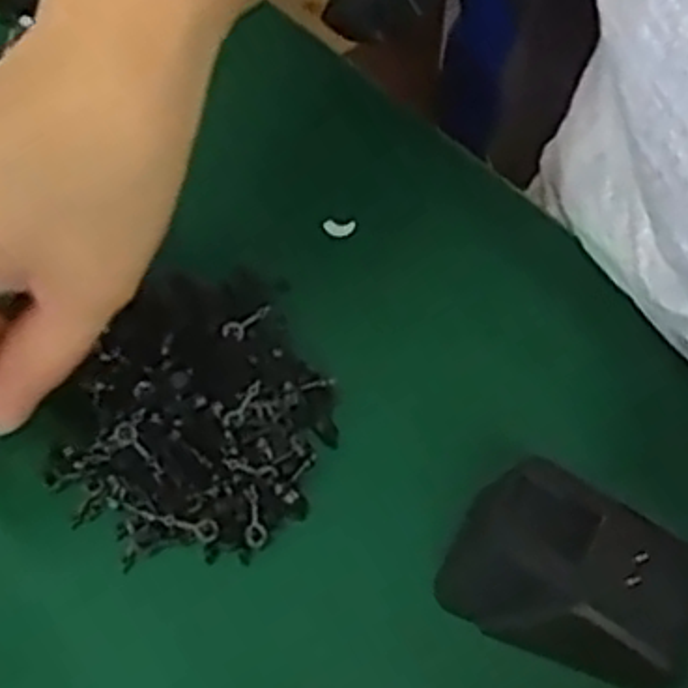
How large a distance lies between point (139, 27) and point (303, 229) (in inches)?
4.23

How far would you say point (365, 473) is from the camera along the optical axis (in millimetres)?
334

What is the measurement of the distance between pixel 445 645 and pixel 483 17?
591mm

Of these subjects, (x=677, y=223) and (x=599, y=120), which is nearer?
(x=677, y=223)

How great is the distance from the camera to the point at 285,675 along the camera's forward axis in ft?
1.01

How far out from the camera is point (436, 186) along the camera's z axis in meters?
0.38

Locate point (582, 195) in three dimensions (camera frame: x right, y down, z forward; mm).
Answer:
(73, -45, 335)

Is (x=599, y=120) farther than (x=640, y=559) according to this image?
Yes

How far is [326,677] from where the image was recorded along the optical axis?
0.31 m

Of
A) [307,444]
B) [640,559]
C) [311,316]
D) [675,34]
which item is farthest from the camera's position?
[311,316]

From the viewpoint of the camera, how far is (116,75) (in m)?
0.27

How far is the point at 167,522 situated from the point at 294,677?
0.201 feet

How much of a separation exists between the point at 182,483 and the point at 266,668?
0.06 m

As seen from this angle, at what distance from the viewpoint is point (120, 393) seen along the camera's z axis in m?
0.32

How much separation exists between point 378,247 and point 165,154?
0.11 metres

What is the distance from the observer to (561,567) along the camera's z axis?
26.3 cm

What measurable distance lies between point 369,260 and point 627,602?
150 millimetres

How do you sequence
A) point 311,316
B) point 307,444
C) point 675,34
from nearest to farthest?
point 675,34, point 307,444, point 311,316

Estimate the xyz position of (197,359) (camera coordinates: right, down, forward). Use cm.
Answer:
(-4.5, 0.5, 32.6)

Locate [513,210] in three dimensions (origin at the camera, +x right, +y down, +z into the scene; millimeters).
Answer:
(58, -45, 375)

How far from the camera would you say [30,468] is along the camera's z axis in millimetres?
330

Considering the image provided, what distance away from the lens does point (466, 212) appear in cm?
37.5

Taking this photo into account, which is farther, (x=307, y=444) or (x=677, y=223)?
(x=307, y=444)
